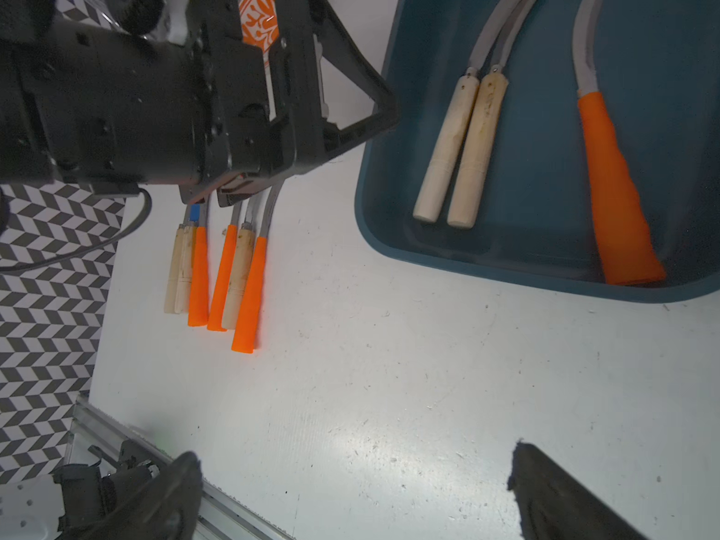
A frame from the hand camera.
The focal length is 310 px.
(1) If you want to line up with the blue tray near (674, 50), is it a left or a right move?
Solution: Right
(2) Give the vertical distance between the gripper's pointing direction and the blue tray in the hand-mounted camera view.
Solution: Up 12.8cm
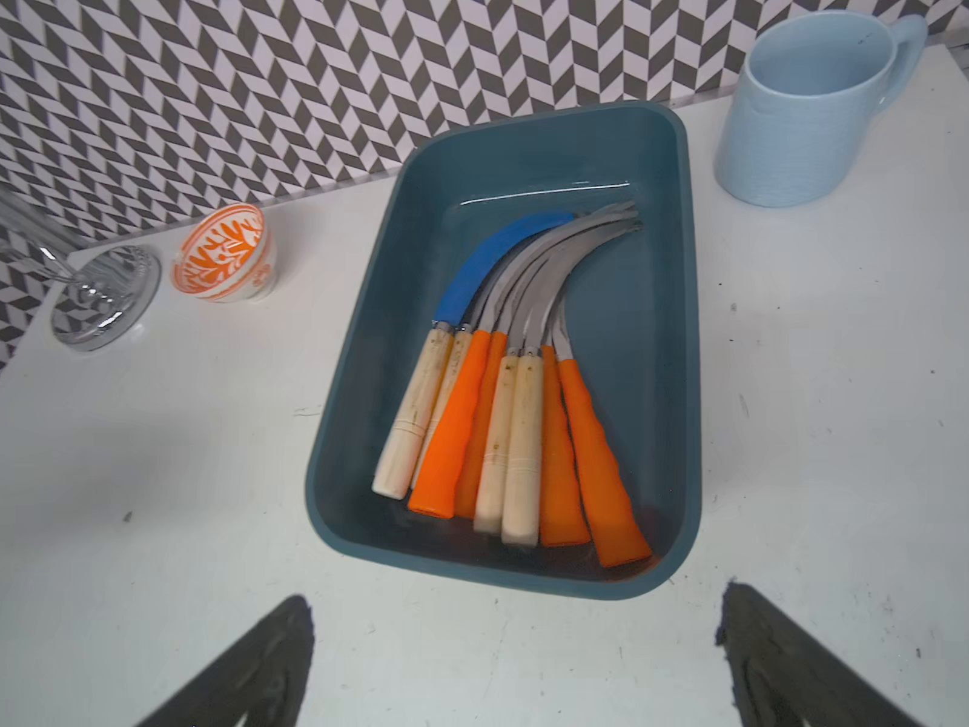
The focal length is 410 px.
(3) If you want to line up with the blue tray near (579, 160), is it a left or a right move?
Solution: Right
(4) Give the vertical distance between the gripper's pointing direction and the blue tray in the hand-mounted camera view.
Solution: Up 8.3cm
